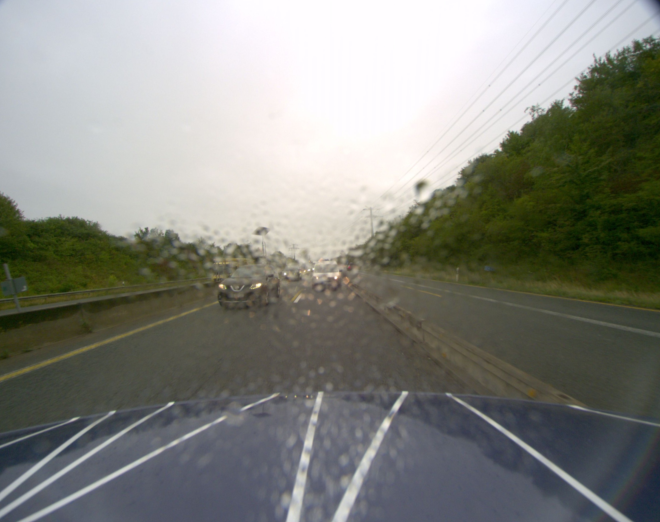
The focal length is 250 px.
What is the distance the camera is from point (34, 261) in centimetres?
2784

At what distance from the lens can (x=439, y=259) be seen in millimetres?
27040

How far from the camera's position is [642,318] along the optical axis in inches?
263

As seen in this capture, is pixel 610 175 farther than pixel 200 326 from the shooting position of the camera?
Yes

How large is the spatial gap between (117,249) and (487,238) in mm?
51728

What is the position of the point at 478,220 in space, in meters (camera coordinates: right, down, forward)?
(12.52, -3.37, 21.73)

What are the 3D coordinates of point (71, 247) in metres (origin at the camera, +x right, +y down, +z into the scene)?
(-35.48, -1.77, 32.81)

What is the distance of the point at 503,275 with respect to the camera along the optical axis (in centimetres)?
1702

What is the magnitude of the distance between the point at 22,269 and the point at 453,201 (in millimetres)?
49014

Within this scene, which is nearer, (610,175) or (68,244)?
(610,175)

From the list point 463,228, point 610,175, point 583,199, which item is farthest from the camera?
point 463,228

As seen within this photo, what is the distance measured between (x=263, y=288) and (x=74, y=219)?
45732 millimetres

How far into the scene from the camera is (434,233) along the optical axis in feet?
101

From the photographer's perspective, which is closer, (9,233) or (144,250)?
(9,233)

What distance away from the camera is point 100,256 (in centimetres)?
3468

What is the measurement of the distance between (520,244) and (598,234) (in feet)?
13.7

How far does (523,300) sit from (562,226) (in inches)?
276

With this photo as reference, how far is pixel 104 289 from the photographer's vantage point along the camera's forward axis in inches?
1033

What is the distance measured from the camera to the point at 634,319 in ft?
22.1

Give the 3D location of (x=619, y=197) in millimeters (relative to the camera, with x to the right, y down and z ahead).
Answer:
(13060, -2850, 11863)

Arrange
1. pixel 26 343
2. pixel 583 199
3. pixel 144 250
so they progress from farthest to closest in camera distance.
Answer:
1. pixel 144 250
2. pixel 583 199
3. pixel 26 343

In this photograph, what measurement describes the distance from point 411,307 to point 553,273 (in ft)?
33.7

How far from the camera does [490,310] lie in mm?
8297
